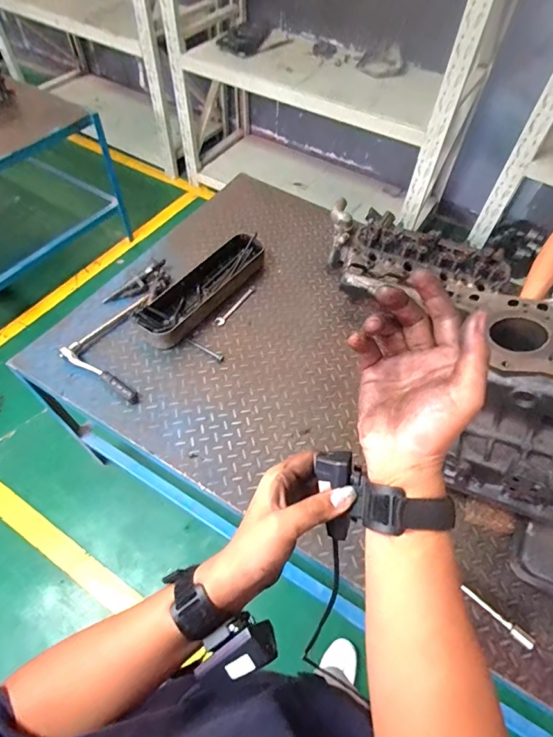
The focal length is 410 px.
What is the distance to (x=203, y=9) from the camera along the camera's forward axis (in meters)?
1.681

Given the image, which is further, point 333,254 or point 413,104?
point 413,104

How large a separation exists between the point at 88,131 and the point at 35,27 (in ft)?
3.168

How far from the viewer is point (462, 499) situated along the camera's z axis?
89.7 centimetres

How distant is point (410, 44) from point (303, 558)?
191.5cm

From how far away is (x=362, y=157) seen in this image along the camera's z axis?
7.242ft

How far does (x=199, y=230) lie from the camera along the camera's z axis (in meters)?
1.287

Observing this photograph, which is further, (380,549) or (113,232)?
(113,232)

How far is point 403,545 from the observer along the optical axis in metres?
0.307

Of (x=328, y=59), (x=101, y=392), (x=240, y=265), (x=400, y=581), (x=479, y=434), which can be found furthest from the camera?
(x=328, y=59)

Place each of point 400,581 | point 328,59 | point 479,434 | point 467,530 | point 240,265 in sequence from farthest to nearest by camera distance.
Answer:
point 328,59, point 240,265, point 467,530, point 479,434, point 400,581

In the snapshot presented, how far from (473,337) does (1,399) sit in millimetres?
1797

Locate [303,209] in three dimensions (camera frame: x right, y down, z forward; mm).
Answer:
(92, -534, 1386)

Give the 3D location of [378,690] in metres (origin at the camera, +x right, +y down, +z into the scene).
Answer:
(0.075, 0.237, 0.303)

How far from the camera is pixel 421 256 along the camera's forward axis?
1.193 meters

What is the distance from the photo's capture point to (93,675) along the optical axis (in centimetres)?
33.1

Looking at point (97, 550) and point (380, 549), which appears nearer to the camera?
point (380, 549)

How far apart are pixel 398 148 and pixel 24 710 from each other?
2.436 m

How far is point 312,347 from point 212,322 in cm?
28.1

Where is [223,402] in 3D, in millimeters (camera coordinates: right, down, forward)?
(-130, 83, 1011)

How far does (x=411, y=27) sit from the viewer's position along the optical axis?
5.221 ft

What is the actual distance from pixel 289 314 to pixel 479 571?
2.516 feet

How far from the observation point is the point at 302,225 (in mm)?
1355
